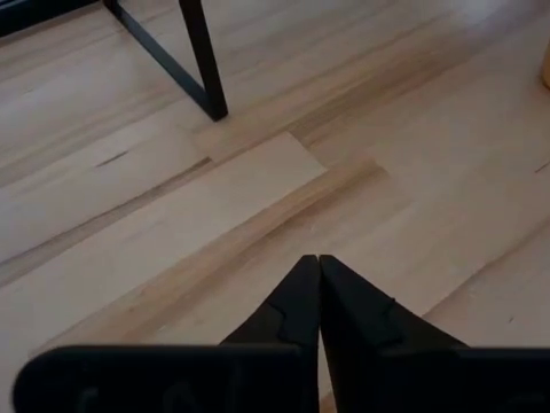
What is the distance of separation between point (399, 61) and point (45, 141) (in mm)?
255

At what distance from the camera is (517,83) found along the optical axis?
246 mm

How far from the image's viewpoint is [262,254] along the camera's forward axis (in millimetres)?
193

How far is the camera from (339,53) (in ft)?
0.921

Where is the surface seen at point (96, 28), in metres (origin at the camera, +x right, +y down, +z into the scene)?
(-0.157, -0.157, 0.331)

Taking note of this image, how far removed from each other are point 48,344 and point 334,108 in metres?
0.209

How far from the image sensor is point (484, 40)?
0.275m

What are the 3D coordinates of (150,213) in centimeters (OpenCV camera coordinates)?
(-7.1, 0.4, 21.4)

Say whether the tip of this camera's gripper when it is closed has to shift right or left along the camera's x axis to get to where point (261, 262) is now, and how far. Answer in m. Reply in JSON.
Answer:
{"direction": "left", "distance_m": 0.020}

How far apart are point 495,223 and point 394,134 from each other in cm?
7.8

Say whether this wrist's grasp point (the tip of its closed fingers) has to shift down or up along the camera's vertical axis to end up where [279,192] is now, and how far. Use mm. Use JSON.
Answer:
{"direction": "up", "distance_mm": 28}

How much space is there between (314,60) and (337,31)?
0.041 metres

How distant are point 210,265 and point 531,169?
7.40 inches

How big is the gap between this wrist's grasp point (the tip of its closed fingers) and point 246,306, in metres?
0.079

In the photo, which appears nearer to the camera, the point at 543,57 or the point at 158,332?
the point at 158,332

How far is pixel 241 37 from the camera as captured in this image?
0.303 metres

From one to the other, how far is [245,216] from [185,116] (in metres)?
0.095

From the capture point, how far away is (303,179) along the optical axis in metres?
0.217

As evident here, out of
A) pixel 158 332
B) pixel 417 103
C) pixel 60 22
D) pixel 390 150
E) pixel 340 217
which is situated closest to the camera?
pixel 158 332

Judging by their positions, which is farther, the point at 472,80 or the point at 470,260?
the point at 472,80

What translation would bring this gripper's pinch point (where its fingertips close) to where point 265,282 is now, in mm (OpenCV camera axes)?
(-18, 18, 75)

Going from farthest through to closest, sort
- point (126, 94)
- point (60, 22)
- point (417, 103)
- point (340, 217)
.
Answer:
1. point (60, 22)
2. point (126, 94)
3. point (417, 103)
4. point (340, 217)

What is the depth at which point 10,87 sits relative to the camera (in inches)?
11.54

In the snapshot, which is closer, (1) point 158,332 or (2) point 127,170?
(1) point 158,332

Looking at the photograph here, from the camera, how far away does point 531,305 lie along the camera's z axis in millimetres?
165

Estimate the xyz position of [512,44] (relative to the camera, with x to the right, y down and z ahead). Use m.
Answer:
(0.177, -0.121, 0.270)

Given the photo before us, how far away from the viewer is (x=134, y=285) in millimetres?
190
